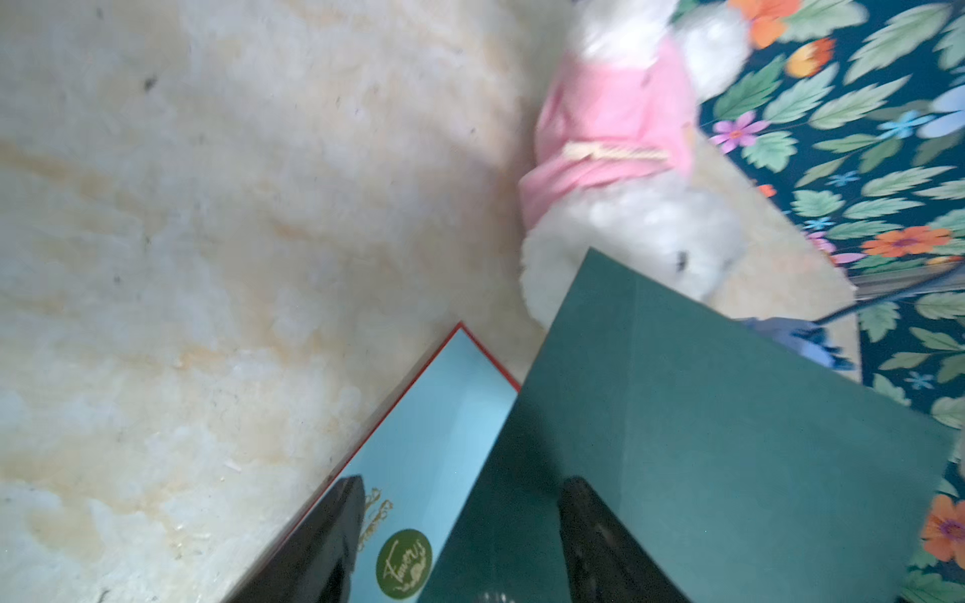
Under 170 mm from my fingertips to the green envelope at (704, 418)? Reply YES or NO.
Answer:
YES
Which way is the light-blue envelope at (433, 433) from the fingertips, left or right, and how far? Tell me briefly.
Answer:
Probably 20 mm left.
How far forward along the tool axis does the light-blue envelope at (433, 433) sit relative to the gripper's fingertips? Tell me briefly.
Answer:
Around 88 mm to go.
